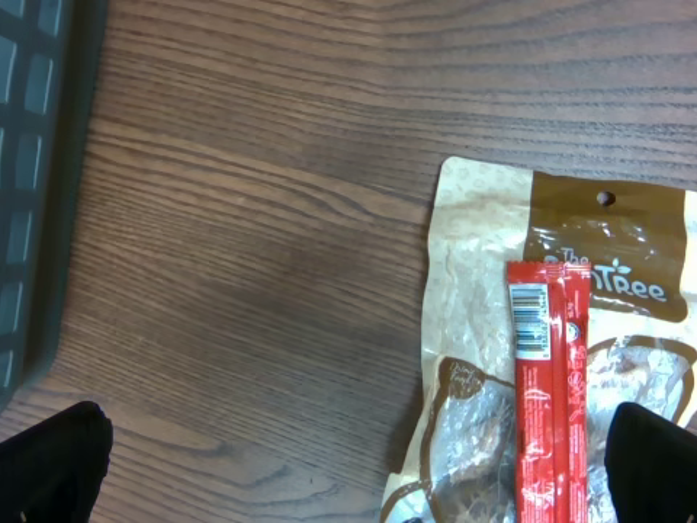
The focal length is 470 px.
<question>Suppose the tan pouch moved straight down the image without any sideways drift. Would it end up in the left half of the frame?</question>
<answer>No</answer>
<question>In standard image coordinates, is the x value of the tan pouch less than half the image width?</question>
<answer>No</answer>
